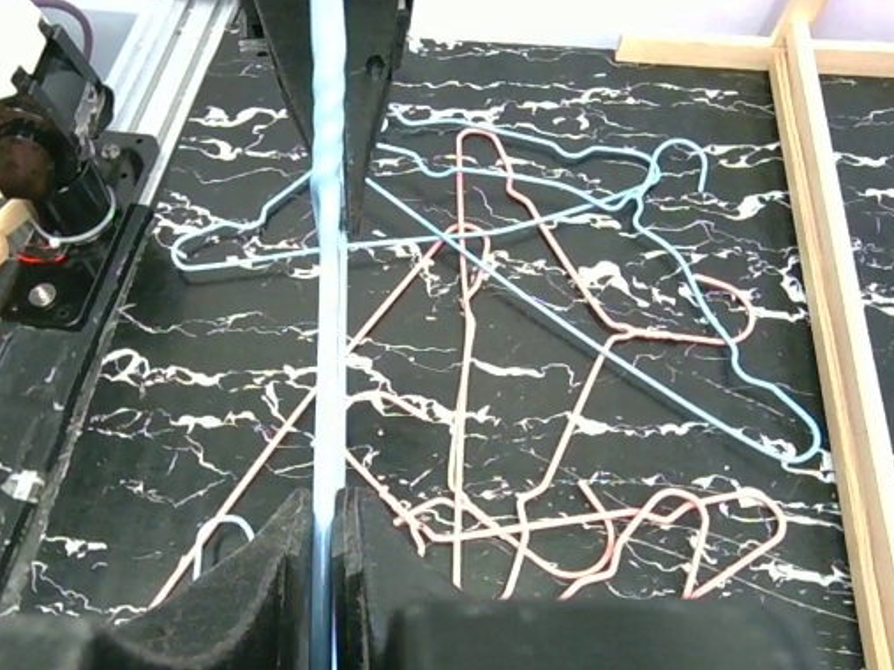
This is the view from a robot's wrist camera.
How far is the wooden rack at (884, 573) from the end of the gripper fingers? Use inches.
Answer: approx. 15.1 inches
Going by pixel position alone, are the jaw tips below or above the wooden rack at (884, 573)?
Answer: above
